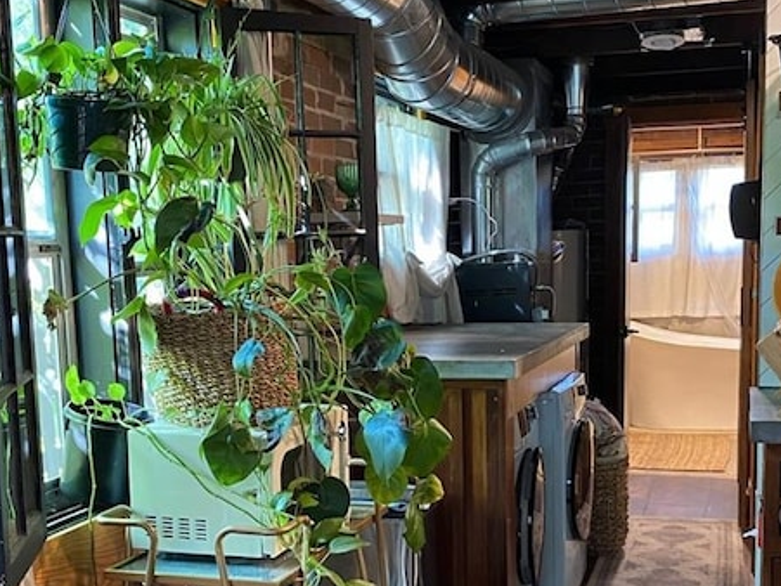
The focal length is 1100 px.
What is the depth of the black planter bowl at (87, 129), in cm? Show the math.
Edge pixels: (46, 124), (131, 124)
Physical size ~ 16.6 cm
Size in the image = 131 - 46 = 85 px
Depth = focal length * physical size / size in the image = 1100 * 16.6 / 85 = 214.8 cm
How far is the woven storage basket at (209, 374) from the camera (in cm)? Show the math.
Edge pixels: (144, 367), (298, 367)
Physical size ~ 30.9 cm
Size in the image = 298 - 144 = 154 px
Depth = focal length * physical size / size in the image = 1100 * 30.9 / 154 = 220.7 cm
